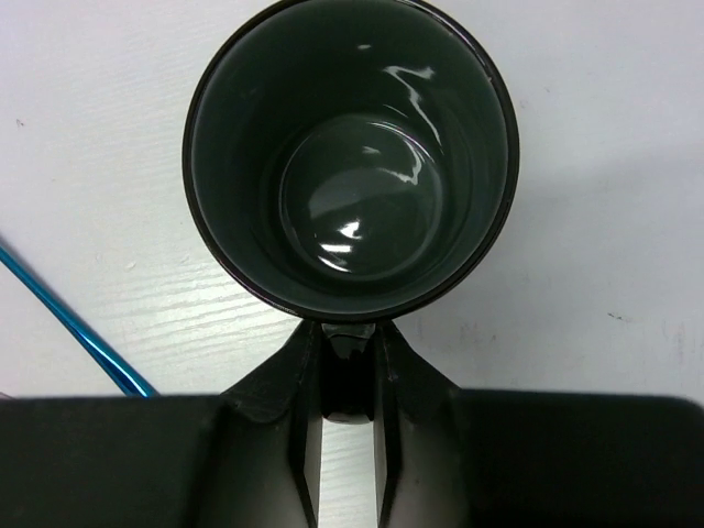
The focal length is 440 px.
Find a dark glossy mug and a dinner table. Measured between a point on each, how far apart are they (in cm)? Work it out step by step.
Dark glossy mug: at (352, 154), depth ≈ 16.2 cm
Dinner table: at (616, 165), depth ≈ 19.2 cm
Difference across the image ≈ 11.9 cm
Depth difference = 19.2 − 16.2 = 3.0 cm
Straight-line distance = √(difference across the image² + depth difference²) = √(11.9² + 3.0²) = 12.3 cm
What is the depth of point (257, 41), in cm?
11.8
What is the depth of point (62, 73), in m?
0.21
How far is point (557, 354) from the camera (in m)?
0.19
